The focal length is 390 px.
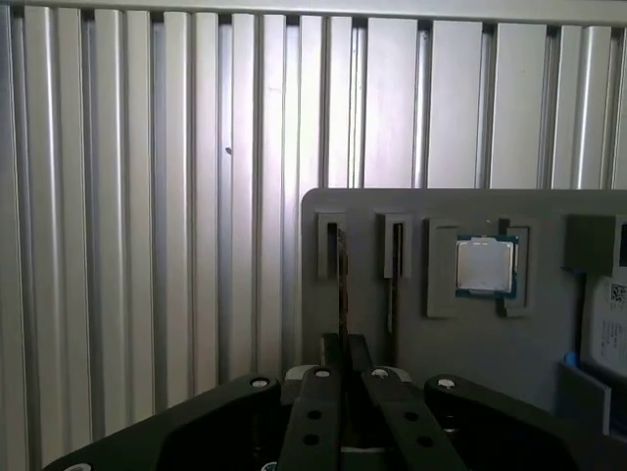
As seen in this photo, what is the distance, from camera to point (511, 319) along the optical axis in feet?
0.773

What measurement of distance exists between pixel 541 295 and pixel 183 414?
221mm

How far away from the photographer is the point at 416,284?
23.1cm

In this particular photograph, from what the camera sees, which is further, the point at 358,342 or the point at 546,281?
the point at 546,281

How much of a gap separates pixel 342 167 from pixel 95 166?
14.8 centimetres

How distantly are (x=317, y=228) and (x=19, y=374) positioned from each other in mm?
209

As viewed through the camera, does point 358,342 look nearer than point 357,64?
Yes

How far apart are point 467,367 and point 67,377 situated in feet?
0.819

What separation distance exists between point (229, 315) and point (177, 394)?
6.1 centimetres

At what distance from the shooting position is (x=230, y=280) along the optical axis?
239mm

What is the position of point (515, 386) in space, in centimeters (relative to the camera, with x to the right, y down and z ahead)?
(12.6, 9.1, 23.9)

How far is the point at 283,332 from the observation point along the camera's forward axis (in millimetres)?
241

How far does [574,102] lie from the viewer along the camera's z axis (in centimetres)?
23.4

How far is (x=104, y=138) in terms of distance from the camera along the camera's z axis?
229 millimetres

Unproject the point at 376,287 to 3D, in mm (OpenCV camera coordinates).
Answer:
(37, 28, 230)

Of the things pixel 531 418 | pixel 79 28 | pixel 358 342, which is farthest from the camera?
pixel 79 28

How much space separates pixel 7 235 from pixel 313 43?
0.217 m

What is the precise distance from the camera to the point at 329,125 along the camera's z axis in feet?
0.759

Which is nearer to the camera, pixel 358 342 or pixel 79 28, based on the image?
pixel 358 342

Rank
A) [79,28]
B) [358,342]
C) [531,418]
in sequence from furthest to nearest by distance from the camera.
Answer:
[79,28]
[358,342]
[531,418]

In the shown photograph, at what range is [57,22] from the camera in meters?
0.222

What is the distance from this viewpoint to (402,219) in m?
0.207

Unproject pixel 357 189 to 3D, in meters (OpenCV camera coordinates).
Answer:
(0.025, -0.029, 0.227)
